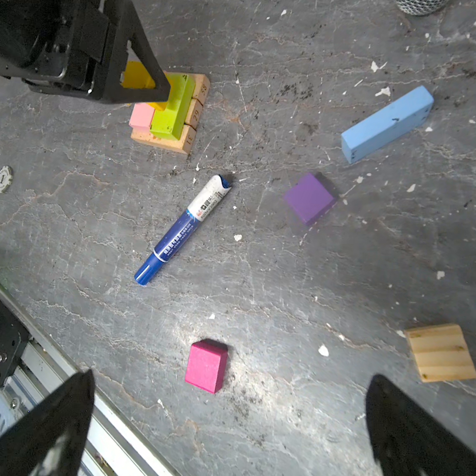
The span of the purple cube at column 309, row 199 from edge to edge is 3cm.
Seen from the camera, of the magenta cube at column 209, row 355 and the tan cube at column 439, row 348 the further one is the magenta cube.
